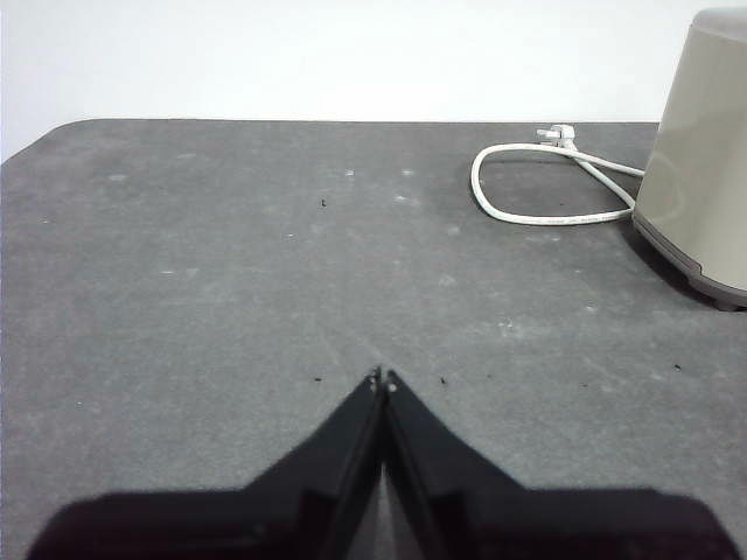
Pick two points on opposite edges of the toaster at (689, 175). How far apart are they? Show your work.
Actual span ~ 18.1 cm
Endpoints: (689, 29), (689, 282)
Span in the image = 282 - 29 = 253 px
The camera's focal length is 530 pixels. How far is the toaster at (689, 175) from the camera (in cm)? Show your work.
Distance = focal length * actual span / span in the image = 530 * 18.1 / 253 = 37.9 cm
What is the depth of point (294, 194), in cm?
52.8
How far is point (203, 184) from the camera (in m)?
0.541
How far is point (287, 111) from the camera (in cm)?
73.8
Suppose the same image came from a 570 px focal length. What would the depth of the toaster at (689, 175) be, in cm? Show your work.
Distance = focal length * actual span / span in the image = 570 * 18.1 / 253 = 40.8 cm
